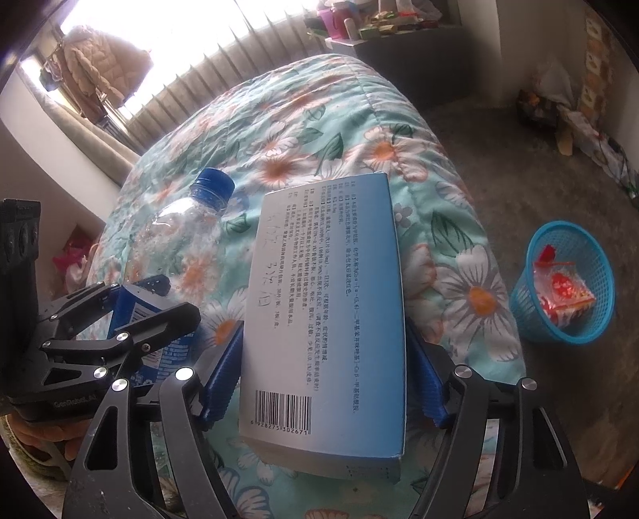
### flat white-and-blue printed cardboard box visible? Answer yes or no.
yes

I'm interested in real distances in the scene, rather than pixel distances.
### need distance the spot at pixel (255, 383) to the spot at pixel (191, 165)
A rough figure will do.
about 0.31 m

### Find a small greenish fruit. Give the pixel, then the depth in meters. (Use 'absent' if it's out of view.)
absent

